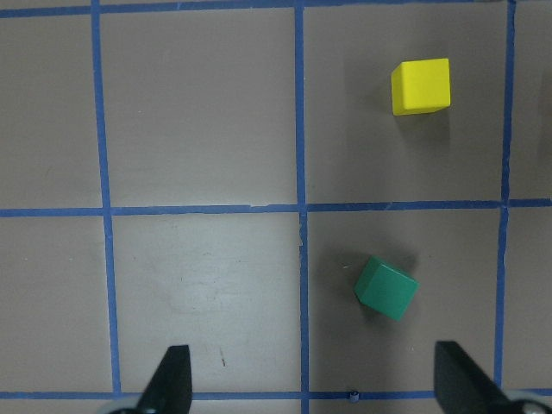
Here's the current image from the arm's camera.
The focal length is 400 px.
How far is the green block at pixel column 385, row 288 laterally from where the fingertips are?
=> Right by 10.1cm
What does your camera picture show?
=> It shows a yellow block and a green block on a grey surface marked with a blue grid, with my dark gripper fingers at the bottom edge.
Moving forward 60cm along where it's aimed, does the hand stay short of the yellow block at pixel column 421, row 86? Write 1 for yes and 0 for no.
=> 0
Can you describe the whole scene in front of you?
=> I'm looking down at a flat grey surface divided into a grid by blue lines. A yellow block sits in one square toward the upper right, and a green block sits at an angle in the square below it. The dark tips of my gripper show at the bottom of the view.
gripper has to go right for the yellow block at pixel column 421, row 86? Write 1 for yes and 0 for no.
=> 1
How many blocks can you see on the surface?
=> Two blocks.
